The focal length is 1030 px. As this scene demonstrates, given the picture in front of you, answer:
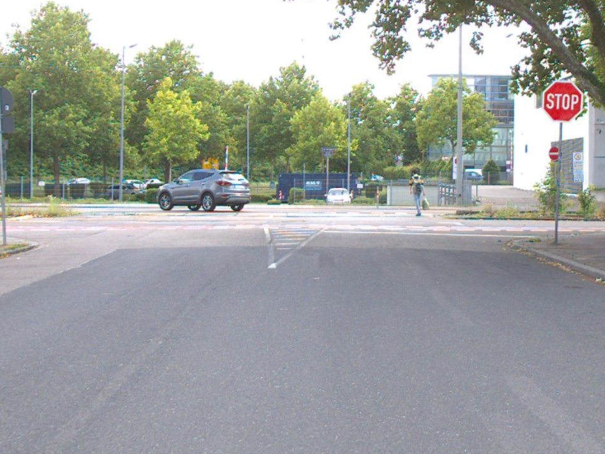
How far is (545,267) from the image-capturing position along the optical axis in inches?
703

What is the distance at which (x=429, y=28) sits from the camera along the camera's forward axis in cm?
2805

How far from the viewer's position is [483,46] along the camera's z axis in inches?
1093

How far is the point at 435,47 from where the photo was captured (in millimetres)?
29588

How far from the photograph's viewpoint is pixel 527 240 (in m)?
24.5

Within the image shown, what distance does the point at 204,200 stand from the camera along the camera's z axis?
43.5 m

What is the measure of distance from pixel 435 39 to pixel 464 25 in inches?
93.4

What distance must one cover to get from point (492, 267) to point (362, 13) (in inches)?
402

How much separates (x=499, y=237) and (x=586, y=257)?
744 cm

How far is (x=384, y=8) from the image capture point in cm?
2866

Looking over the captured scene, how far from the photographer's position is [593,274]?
16.8 m

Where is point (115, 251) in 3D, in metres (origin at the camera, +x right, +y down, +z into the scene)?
(-3.73, 0.45, 20.85)

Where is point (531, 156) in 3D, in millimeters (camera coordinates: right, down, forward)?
(17334, -5086, 76835)

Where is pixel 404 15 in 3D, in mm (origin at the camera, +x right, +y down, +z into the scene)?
(2830, -5607, 28232)

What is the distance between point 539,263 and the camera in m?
18.7

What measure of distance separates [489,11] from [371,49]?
351cm

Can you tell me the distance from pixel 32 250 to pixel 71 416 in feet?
51.5
